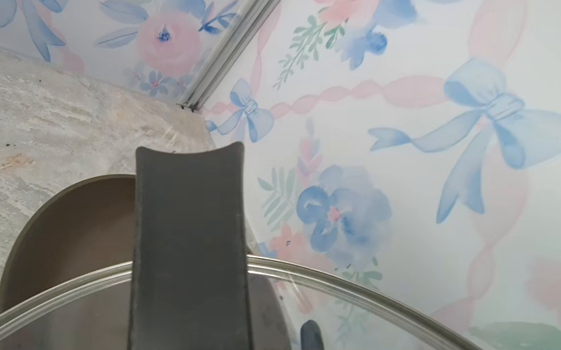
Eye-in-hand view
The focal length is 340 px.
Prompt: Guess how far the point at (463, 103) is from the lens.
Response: 50.7 centimeters

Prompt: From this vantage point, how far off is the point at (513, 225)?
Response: 46.3 centimeters

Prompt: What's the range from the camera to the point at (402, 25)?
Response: 56.3 centimeters

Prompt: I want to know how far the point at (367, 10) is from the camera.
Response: 59.4 centimeters

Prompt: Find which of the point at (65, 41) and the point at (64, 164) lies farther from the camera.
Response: The point at (65, 41)

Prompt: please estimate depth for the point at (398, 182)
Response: 53.8 centimeters

